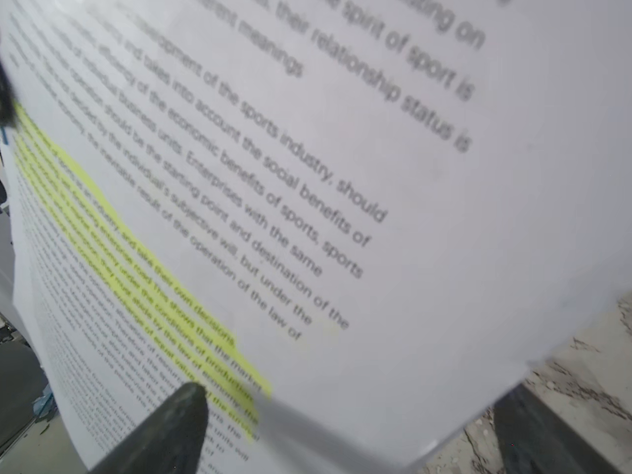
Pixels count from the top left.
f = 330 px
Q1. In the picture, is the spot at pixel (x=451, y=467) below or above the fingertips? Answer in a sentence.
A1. In the picture, the spot at pixel (x=451, y=467) is below the fingertips.

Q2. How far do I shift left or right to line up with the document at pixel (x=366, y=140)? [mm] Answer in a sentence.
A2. The left/right displacement of the document at pixel (x=366, y=140) relative to the tool tip is 4 mm to the right.

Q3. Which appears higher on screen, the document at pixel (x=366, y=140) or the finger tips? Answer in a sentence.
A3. In the picture, the document at pixel (x=366, y=140) appears higher than the finger tips.

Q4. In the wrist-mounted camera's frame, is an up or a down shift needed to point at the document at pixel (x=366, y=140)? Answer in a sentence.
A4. To be aimed dead at the document at pixel (x=366, y=140), I should move in my camera view up.

